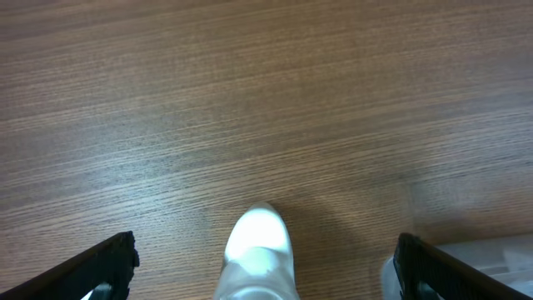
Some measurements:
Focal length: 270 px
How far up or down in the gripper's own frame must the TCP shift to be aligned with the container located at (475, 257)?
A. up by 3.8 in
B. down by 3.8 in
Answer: B. down by 3.8 in
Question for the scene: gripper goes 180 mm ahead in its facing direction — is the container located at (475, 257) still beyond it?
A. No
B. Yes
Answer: A. No
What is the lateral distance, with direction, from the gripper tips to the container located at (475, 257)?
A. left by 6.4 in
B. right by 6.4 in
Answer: B. right by 6.4 in
